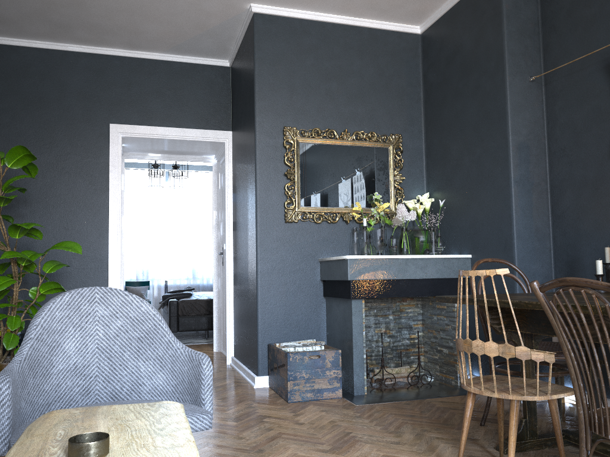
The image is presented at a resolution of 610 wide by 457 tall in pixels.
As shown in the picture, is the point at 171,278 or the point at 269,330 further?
the point at 171,278

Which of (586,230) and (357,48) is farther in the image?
(357,48)

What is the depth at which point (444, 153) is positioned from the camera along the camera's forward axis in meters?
4.29

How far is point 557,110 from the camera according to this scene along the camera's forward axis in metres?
3.53

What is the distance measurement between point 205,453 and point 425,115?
3313 mm

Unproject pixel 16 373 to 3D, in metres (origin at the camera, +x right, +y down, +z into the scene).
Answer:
(-0.86, 0.41, 1.57)

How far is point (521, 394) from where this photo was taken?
199 cm

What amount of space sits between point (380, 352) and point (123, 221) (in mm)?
3210

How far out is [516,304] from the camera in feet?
6.76

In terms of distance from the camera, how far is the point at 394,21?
4534 mm

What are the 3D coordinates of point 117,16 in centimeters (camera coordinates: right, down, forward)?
(-155, -182, 436)

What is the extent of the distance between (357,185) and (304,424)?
6.79 ft

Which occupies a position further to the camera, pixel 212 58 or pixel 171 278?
pixel 171 278

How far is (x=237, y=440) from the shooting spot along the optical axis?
2714 millimetres

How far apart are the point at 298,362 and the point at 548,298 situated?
1.79m

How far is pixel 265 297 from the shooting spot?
4.08 metres

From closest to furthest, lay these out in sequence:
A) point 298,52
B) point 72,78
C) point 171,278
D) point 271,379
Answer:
point 271,379 → point 298,52 → point 72,78 → point 171,278

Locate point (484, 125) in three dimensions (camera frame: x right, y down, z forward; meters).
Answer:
(1.29, -0.80, 3.79)

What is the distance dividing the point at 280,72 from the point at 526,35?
1827 millimetres

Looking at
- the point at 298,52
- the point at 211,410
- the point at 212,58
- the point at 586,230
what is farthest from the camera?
the point at 212,58

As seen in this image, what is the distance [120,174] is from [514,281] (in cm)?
352

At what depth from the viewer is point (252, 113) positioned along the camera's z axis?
14.0 ft

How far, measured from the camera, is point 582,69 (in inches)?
131
